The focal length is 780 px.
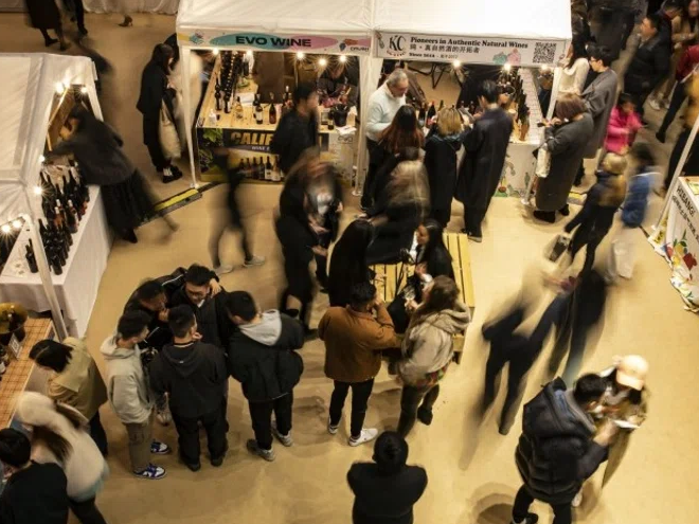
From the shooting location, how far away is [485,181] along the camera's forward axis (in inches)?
278

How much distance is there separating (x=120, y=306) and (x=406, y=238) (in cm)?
245

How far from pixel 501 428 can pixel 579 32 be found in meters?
5.29

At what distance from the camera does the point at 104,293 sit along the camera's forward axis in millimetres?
6543

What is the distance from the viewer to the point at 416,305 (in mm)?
5422

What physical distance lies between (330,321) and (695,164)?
4.57m

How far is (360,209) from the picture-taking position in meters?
7.86

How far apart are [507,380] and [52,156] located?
13.1ft

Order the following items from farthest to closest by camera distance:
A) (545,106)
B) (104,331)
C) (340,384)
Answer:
(545,106) > (104,331) > (340,384)

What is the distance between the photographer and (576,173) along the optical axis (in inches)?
306

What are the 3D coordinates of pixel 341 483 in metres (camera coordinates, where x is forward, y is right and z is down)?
(5.25, -0.05, 1.51)

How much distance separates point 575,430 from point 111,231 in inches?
179

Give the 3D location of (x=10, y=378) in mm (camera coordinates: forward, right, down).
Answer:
(5155, -2293, 787)

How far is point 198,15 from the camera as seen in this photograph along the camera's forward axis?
272 inches

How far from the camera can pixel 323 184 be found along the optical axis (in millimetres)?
5849

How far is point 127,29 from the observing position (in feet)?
34.7

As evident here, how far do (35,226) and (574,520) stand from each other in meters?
4.11

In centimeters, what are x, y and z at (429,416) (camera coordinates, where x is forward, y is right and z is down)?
(565, 58, 113)

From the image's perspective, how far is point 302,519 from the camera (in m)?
5.04

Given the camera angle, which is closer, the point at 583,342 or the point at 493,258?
the point at 583,342

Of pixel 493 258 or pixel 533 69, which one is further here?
pixel 533 69

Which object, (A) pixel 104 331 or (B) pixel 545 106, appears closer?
(A) pixel 104 331

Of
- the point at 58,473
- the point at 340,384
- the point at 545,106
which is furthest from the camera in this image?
the point at 545,106
